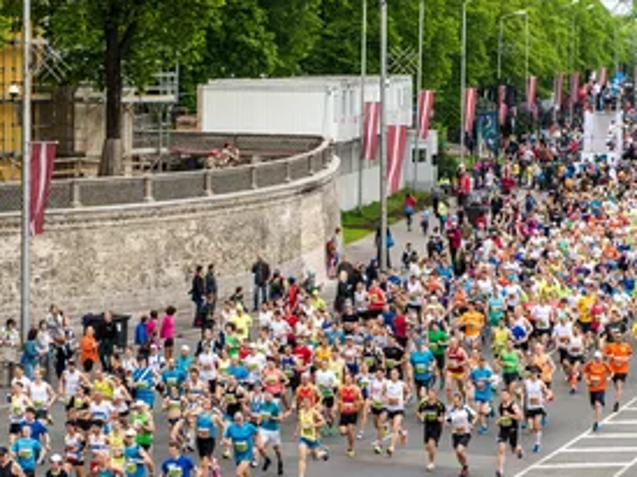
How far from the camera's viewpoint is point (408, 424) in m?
35.2

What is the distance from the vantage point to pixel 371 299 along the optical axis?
44.5 meters

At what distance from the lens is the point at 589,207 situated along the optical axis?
73.0 m

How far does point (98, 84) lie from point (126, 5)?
4048 millimetres

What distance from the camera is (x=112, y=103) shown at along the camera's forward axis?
172ft

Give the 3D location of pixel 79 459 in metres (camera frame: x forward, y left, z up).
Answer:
(27.56, 3.57, -3.31)

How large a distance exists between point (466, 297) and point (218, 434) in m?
14.7

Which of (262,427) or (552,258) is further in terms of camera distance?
(552,258)

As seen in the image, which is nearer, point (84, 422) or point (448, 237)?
point (84, 422)

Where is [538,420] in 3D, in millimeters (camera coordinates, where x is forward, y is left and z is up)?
(32964, -3936, -3252)

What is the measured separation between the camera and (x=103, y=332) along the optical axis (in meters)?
40.5

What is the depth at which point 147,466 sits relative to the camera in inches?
1121

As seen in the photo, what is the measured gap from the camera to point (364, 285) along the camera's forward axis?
48.6 meters

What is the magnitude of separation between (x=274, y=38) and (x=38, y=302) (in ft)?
111

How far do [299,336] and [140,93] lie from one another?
72.1ft

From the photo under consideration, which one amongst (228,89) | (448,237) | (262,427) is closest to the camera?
(262,427)

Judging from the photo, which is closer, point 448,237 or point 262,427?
point 262,427

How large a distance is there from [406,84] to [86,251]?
120ft

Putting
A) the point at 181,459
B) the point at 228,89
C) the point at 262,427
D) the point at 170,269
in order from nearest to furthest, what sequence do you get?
the point at 181,459, the point at 262,427, the point at 170,269, the point at 228,89

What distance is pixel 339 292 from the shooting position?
47.7 metres

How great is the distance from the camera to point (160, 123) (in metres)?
64.9

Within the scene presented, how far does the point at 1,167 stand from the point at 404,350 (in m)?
20.9

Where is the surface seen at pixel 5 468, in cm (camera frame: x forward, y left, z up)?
(2506, 425, -313)
